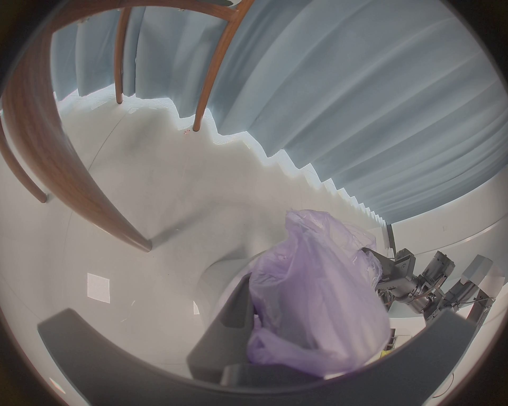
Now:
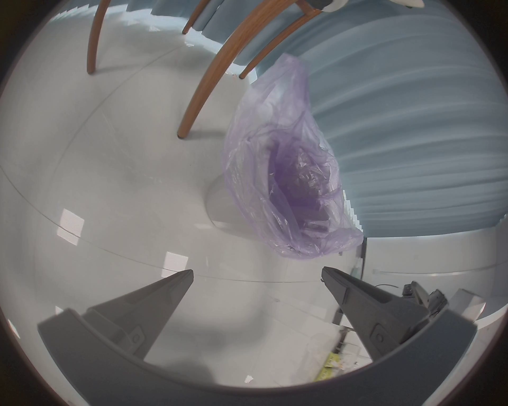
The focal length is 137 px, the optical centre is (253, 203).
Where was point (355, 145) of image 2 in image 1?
[353, 154]
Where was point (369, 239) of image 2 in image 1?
[393, 224]
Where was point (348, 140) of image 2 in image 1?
[343, 151]
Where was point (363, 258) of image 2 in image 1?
[392, 248]
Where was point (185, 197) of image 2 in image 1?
[178, 306]
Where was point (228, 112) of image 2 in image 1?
[192, 187]
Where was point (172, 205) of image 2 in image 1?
[169, 317]
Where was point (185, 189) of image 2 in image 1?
[175, 300]
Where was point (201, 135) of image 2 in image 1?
[170, 235]
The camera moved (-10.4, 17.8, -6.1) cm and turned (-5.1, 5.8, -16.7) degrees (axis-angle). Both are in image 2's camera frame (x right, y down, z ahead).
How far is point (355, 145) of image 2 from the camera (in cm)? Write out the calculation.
Same point in image 1: (353, 154)
Lens distortion: too large to triangulate
Depth: about 60.7 cm
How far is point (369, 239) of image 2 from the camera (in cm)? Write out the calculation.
Same point in image 1: (393, 224)
Lens distortion: too large to triangulate
Depth: about 180.9 cm
